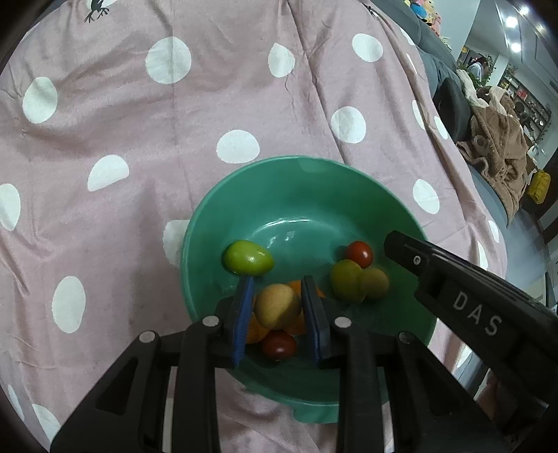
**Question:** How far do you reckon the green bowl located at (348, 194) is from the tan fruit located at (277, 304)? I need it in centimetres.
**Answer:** 15.0

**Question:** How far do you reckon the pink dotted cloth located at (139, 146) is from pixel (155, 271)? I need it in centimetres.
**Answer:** 19.1

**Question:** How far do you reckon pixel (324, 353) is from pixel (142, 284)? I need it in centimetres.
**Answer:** 18.6

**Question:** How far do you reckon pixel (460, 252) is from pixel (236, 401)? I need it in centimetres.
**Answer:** 38.5

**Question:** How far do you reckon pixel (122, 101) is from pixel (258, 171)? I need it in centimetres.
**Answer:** 22.1

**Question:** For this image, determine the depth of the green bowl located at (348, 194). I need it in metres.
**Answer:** 0.217

